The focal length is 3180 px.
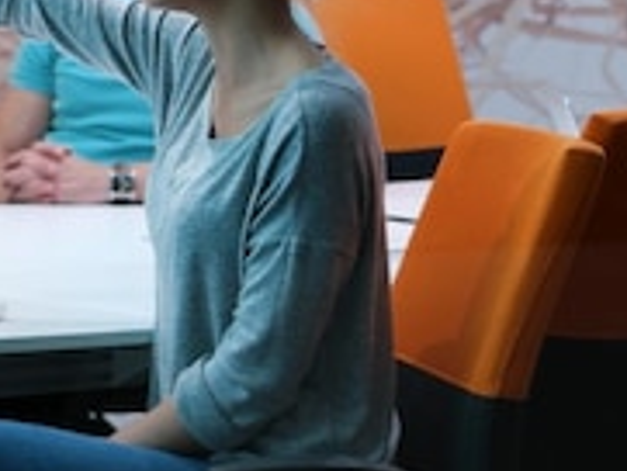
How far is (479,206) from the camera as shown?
11.0ft

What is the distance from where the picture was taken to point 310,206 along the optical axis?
317 centimetres

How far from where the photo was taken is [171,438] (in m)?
3.30

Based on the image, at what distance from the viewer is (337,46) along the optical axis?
327 cm

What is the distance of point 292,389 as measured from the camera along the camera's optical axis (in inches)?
127

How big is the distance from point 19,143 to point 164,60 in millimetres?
217

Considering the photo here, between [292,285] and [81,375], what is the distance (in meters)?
0.33

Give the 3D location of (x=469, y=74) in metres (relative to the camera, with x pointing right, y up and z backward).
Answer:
(0.17, 0.17, -3.39)

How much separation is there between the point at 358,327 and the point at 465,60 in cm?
33

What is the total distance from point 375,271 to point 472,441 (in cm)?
27

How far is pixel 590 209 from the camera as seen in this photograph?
3.38 meters

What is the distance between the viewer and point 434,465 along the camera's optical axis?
3.40 meters

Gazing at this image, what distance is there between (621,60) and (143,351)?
0.61 metres

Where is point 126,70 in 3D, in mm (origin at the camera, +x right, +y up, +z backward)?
(-197, 174, -3362)

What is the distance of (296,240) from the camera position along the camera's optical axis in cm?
317

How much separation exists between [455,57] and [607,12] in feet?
0.64

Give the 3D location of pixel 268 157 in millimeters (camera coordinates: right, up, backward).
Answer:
(-45, 78, -3187)

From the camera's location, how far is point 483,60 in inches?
134
